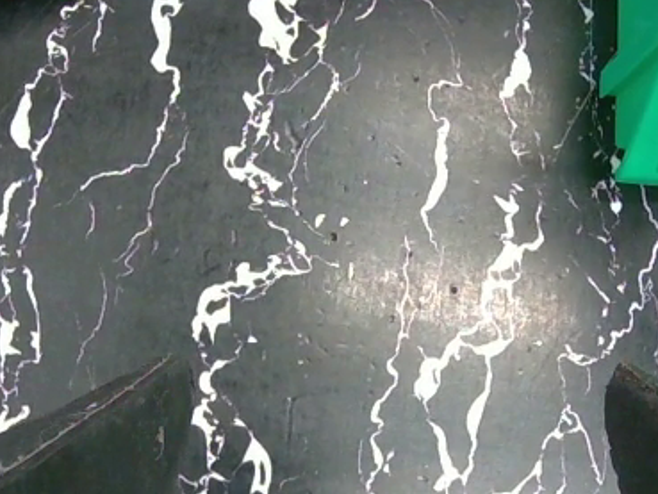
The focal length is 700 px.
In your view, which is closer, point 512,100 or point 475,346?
point 475,346

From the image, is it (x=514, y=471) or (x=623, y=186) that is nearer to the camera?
(x=514, y=471)

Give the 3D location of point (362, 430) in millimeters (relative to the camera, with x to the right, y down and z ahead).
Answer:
(16, 86, 323)

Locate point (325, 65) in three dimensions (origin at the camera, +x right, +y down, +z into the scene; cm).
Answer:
(-0.1, -9.0, 35.5)

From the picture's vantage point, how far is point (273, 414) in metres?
0.324

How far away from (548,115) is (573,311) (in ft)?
0.333

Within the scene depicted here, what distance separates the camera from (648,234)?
0.343 meters

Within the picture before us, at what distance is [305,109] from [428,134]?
6.2 cm

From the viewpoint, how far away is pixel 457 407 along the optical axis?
1.068 ft

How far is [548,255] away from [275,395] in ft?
0.489

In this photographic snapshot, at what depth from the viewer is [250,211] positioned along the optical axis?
1.120ft

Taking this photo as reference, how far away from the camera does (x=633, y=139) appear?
0.304m

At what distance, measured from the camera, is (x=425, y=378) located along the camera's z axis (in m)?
0.328

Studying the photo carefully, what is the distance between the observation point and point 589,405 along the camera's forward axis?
1.071 ft

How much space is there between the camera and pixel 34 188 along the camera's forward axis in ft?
1.121

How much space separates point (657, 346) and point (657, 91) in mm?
127

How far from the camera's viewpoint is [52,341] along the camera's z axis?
1.079 ft

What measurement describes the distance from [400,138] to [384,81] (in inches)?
1.20

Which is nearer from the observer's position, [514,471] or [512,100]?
[514,471]

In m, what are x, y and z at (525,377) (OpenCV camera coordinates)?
(0.095, 0.063, 0.329)
